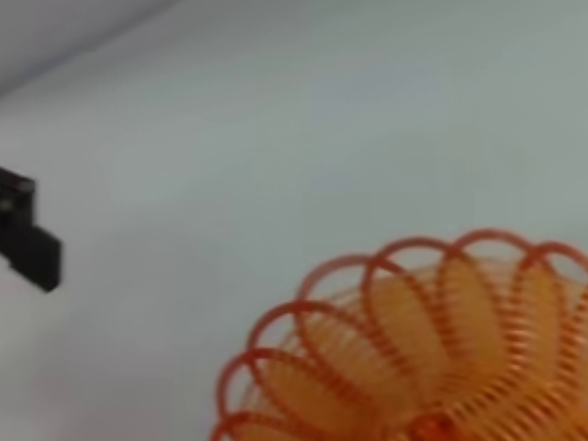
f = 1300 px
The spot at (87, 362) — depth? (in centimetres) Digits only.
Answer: 56.2
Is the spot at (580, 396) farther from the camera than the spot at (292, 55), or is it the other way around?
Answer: spot at (292, 55)
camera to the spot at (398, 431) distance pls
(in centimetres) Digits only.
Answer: 42.8
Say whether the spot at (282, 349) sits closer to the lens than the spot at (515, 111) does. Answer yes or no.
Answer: Yes
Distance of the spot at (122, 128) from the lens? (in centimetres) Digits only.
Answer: 73.3
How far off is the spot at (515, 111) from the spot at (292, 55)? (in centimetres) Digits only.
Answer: 17.6
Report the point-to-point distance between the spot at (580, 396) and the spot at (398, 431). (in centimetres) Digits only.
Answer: 6.2
